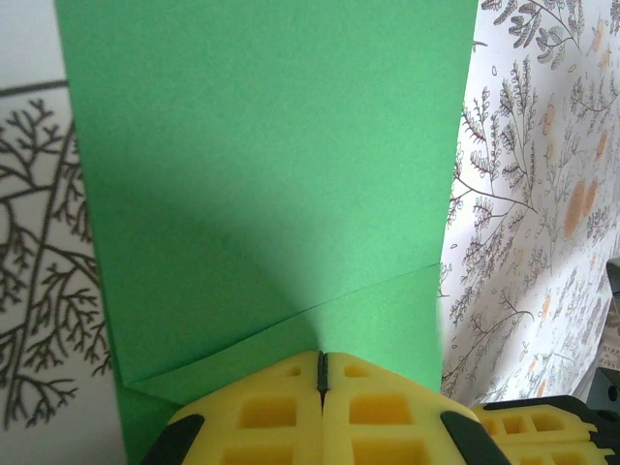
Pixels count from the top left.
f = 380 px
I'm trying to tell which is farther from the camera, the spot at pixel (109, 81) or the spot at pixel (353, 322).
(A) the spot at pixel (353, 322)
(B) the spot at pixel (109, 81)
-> (A)
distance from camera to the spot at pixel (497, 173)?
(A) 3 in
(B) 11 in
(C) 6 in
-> (C)
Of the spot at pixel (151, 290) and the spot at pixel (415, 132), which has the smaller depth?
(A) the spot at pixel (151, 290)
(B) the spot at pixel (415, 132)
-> (A)
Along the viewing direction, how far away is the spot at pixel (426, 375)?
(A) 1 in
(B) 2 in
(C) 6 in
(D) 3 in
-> (C)
